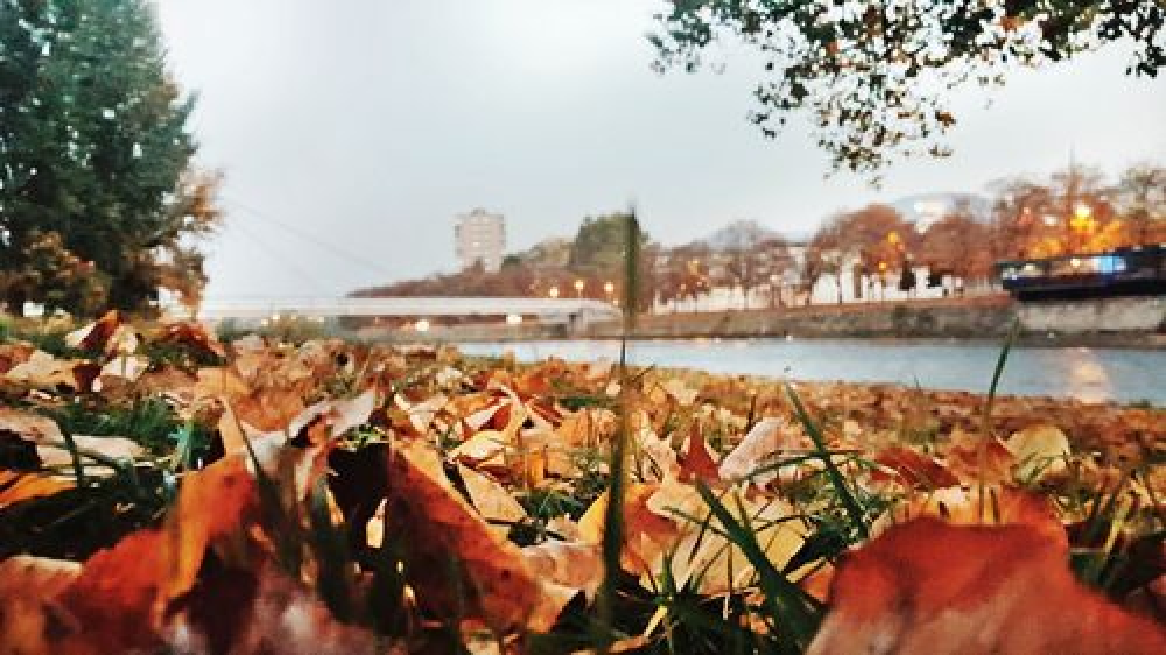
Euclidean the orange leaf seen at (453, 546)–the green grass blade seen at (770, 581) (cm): 14.0
